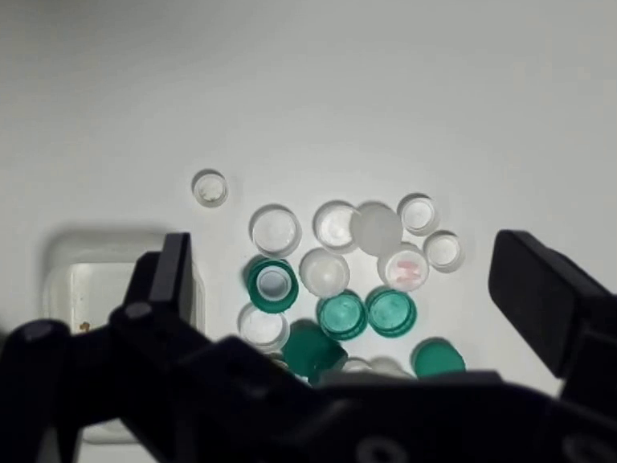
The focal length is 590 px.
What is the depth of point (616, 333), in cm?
11.2
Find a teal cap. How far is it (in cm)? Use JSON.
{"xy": [388, 302], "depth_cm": 47.2}
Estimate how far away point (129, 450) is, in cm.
48.1
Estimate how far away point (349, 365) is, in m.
0.476
